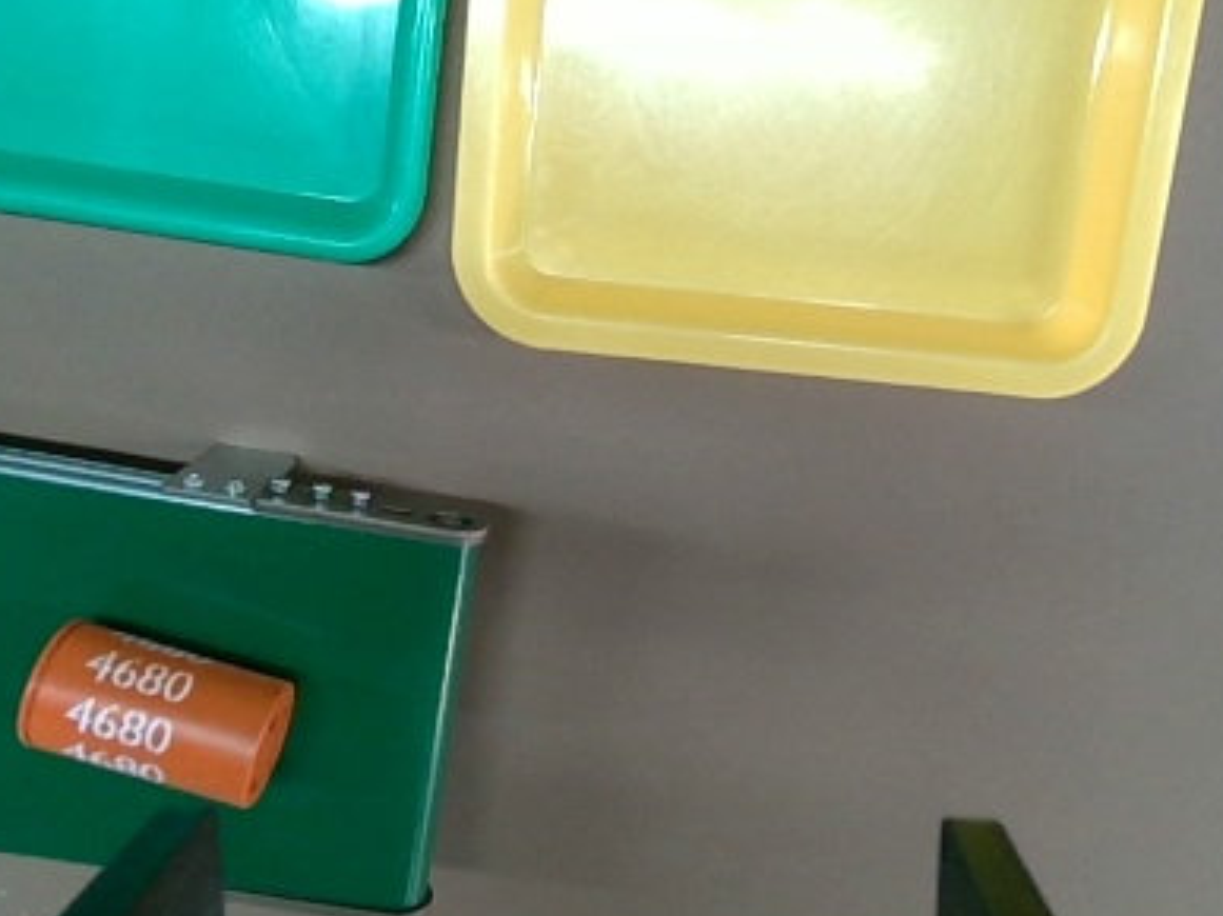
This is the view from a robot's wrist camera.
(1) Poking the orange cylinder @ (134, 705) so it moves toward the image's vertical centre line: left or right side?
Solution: Left
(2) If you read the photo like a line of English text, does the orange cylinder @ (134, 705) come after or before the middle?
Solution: Before
